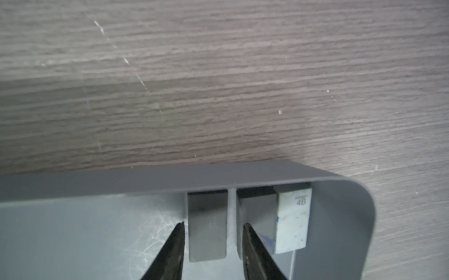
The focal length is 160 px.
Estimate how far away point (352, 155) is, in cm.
11.3
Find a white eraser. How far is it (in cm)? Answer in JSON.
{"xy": [293, 218], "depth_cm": 10.4}
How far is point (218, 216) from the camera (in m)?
0.095
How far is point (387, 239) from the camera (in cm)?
13.7
